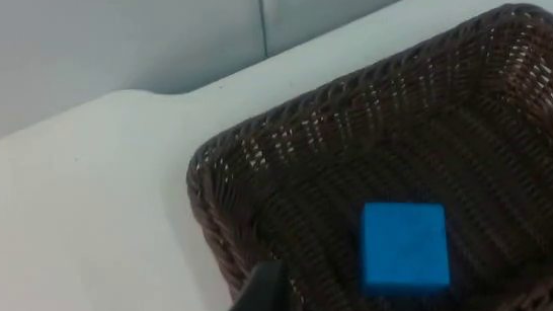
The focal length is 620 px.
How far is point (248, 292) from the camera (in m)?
0.10
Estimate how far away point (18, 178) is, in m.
0.47
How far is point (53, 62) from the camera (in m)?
0.45
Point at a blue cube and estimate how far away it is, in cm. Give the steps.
Location: (404, 253)
Endpoints: (405, 203), (405, 293)
Size in pixels = 293 - 203 = 90 px
True size ~ 5.4 cm
Depth = focal length * true size / size in pixels = 620 * 5.4 / 90 = 37.2 cm
